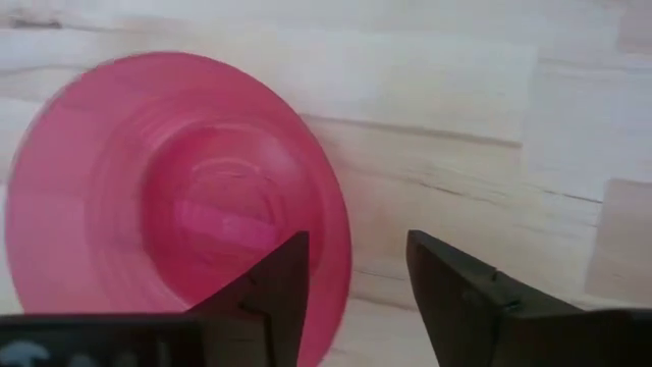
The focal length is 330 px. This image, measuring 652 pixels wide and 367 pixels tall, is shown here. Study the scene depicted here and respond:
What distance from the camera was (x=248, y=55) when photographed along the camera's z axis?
0.141m

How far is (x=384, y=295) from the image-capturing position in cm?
13.8

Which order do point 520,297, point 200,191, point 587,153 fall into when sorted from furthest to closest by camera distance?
point 200,191, point 587,153, point 520,297

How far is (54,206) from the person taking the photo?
0.523ft

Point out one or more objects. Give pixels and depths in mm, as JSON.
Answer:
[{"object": "pink bowl", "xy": [174, 194], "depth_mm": 148}]

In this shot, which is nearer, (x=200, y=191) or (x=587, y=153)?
(x=587, y=153)

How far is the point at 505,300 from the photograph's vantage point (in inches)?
2.39

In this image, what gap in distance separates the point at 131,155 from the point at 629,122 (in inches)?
7.91

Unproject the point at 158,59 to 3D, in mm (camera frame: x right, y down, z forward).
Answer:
(-75, -56, 146)

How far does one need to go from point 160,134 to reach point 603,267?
187 millimetres

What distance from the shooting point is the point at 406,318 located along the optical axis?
5.39 inches

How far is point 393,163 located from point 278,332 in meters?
0.086

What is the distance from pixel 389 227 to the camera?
13.6 cm

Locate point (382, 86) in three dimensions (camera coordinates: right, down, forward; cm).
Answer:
(2.2, -4.0, 13.2)

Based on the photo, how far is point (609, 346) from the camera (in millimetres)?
38

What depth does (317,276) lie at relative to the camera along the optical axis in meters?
0.140

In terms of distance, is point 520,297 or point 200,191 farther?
point 200,191

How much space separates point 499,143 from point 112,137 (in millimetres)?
167
